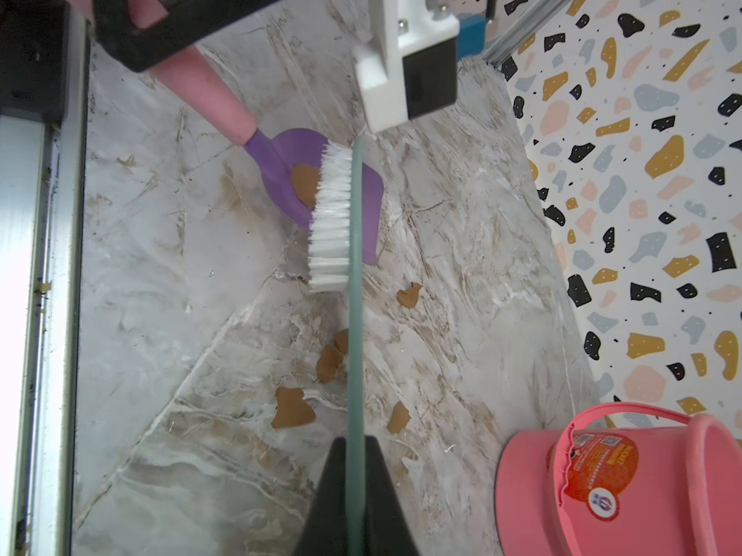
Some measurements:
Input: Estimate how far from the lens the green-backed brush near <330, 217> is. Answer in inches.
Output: About 4.8 in.
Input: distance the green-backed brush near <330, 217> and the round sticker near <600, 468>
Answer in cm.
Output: About 33.1 cm.
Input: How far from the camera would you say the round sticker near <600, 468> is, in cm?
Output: About 27.8 cm.
